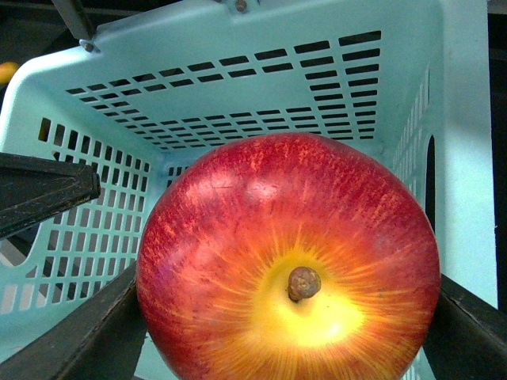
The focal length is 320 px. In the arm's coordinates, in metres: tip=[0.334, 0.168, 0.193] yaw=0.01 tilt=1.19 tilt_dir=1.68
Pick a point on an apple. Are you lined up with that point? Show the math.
Apple: pixel (290, 246)
Where the gripper would land if lowered vertically: (278, 264)
Offset right in the picture ≈ 0.008 m
Offset up in the picture ≈ -0.011 m (measured parallel to the ground, though from here the point appears above the landing spot)
Picture right, in the arm's axes = (cos(yaw), sin(yaw)) = (cos(0.01), sin(0.01)) = (1.000, 0.010)
Picture up, in the arm's axes = (-sin(yaw), cos(yaw)) = (-0.010, 1.000)
Move = offset right · picture right + offset up · picture up = 0.008 · (1.000, 0.010) + (-0.011) · (-0.010, 1.000) = (0.008, -0.011) m
Goal = tip + move = (0.334, 0.168) + (0.008, -0.011) = (0.342, 0.157) m
Length of the move = √(0.008² + (-0.011)²) = 0.014 m
Lined up (within 0.02 m)? 0.014 < 0.02, so yes
